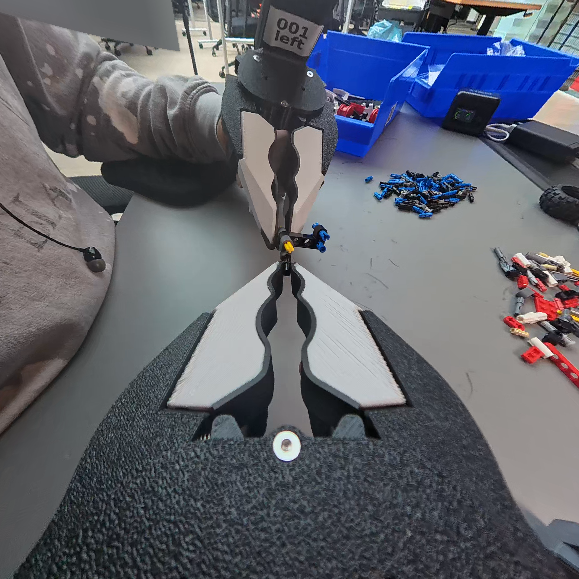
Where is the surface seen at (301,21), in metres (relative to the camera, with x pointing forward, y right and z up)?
(0.169, 0.008, 0.186)

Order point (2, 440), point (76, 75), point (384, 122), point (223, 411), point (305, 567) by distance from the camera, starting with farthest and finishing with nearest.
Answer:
point (384, 122) → point (76, 75) → point (2, 440) → point (223, 411) → point (305, 567)

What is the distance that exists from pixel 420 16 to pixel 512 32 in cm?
350.5

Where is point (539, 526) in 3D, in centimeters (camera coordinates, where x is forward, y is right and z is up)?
(13.8, 14.2, -13.5)

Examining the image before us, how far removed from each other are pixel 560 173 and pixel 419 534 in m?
0.602

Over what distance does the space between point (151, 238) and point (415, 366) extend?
10.91 inches

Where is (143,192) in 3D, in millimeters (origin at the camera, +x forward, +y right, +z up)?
(303, -183, 121)

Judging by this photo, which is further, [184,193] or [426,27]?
[426,27]

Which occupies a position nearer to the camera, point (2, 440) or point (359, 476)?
point (359, 476)

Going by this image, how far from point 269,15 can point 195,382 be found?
0.237m

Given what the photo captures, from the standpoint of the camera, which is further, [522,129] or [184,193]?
[522,129]

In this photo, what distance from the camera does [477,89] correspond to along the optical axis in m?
0.485

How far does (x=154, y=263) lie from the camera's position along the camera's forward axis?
24.1 centimetres

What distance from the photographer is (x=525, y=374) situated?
192 mm

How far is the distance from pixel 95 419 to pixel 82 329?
0.067 metres

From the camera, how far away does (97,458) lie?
0.053 m

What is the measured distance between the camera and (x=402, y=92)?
43.9 centimetres

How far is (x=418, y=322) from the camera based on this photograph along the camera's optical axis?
21.5cm

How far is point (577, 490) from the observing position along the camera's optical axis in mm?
149

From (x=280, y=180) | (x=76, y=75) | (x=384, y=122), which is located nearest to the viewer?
(x=280, y=180)

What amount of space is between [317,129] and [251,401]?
206 millimetres

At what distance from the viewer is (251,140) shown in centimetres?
17.5

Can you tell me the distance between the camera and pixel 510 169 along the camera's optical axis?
0.399 meters
